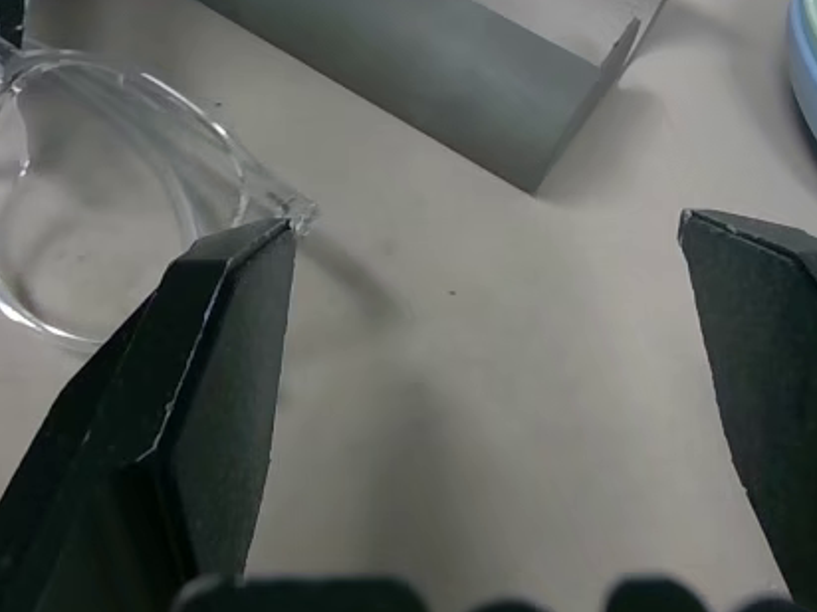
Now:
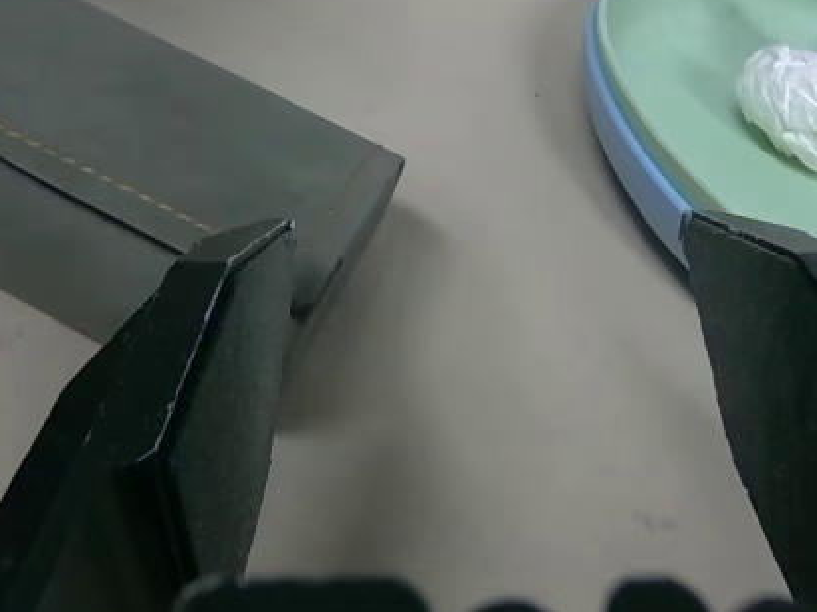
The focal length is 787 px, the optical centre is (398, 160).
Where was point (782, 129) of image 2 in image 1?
out of view
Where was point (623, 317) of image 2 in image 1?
out of view
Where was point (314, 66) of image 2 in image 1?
hidden
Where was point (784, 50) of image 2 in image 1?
out of view
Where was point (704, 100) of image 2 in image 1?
out of view
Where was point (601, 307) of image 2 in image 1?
hidden
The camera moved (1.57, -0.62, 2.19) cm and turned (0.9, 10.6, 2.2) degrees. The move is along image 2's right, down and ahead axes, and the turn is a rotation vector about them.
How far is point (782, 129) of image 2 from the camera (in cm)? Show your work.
Same point in image 1: out of view, so can't triangulate
Estimated depth: about 21.7 cm
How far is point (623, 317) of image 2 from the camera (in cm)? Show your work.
Same point in image 1: out of view, so can't triangulate
Estimated depth: about 17.2 cm
